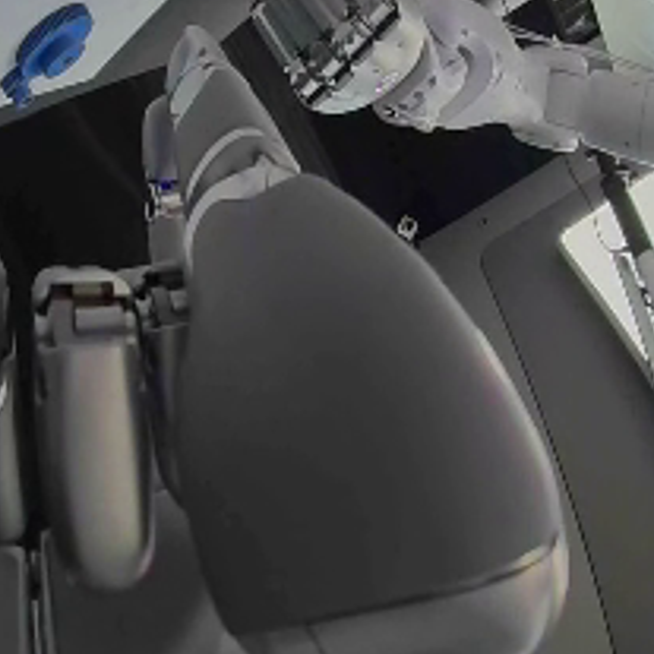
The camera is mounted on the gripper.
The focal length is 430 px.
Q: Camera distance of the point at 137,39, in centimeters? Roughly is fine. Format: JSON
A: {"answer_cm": 38}
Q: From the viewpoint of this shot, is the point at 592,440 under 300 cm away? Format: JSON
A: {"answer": true}
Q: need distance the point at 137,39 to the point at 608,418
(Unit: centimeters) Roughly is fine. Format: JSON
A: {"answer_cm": 217}
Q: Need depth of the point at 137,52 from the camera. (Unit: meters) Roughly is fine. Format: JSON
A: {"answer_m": 0.42}
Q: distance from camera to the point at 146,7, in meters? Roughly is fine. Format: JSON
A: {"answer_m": 0.31}
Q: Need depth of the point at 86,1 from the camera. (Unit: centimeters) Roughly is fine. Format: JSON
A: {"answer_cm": 22}
